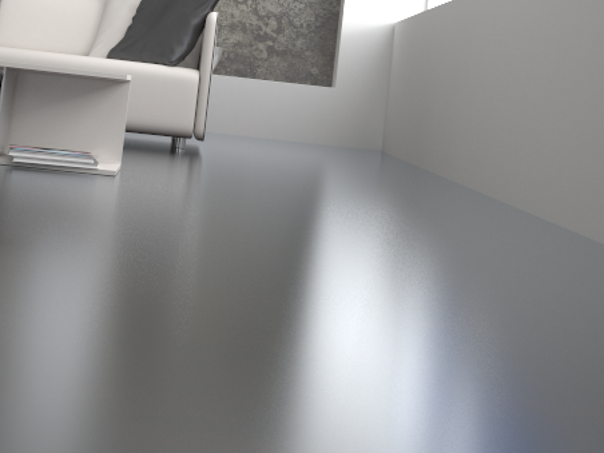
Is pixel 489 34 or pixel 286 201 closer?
pixel 286 201

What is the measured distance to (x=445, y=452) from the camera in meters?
1.13

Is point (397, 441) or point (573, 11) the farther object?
point (573, 11)

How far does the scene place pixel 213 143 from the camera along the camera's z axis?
6.40 m

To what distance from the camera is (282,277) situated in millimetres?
2049

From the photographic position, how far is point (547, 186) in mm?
3849

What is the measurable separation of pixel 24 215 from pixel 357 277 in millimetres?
758

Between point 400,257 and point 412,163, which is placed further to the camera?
point 412,163

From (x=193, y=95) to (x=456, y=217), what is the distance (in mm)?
2208

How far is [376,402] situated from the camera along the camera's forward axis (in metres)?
1.28

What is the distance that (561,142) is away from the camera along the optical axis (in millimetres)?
3714

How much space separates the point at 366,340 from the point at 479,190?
3328 millimetres

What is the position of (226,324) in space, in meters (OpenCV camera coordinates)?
(-0.10, 0.13, 1.60)

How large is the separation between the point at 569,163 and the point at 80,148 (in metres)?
1.58

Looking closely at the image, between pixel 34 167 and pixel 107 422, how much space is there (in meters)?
2.65

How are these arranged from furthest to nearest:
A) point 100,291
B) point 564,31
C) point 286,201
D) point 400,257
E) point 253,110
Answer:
point 253,110
point 564,31
point 286,201
point 400,257
point 100,291

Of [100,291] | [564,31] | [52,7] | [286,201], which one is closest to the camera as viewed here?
[100,291]

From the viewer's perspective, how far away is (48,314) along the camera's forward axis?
5.02 feet

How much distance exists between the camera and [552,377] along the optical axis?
1.50 metres

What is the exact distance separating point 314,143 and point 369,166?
2.08m

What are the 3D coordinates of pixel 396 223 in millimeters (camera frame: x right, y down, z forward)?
(250, -10, 3176)

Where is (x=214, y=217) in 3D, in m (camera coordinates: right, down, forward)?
(-0.21, -0.02, 2.85)

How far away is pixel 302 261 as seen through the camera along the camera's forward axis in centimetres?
227
